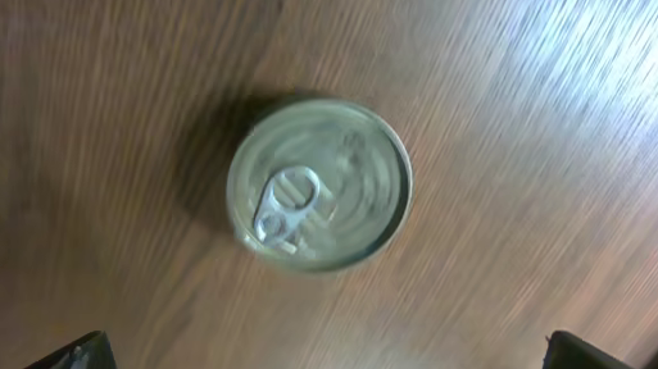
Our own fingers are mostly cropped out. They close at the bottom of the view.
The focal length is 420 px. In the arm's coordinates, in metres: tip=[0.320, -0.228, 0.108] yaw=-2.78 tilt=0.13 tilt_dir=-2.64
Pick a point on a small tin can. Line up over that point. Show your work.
Small tin can: at (320, 177)
Where the gripper would land: (306, 203)
Gap right in the image ≈ 0.006 m
Gap up in the image ≈ 0.011 m
Image right, in the arm's axes = (cos(yaw), sin(yaw)) = (cos(-2.78), sin(-2.78)) = (-0.935, -0.354)
Image up, in the arm's axes = (-sin(yaw), cos(yaw)) = (0.354, -0.935)
Move = gap right · image right + gap up · image up = 0.006 · (-0.935, -0.354) + 0.011 · (0.354, -0.935) = (-0.002, -0.012) m
Target = tip + move = (0.320, -0.228) + (-0.002, -0.012) = (0.318, -0.240) m
Length of the move = √((-0.002)² + (-0.012)²) = 0.012 m
Lined up to begin with (within 0.02 m)? 0.012 < 0.02, so yes
